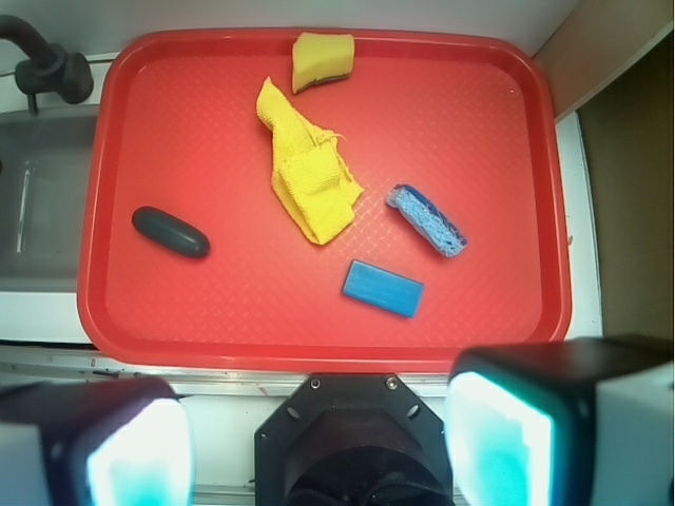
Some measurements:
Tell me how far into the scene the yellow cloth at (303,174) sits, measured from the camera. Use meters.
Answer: 0.27 m, roughly.
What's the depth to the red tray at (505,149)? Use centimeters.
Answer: The red tray at (505,149) sits about 31 cm away.
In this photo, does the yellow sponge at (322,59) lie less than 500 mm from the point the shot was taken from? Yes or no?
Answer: Yes.
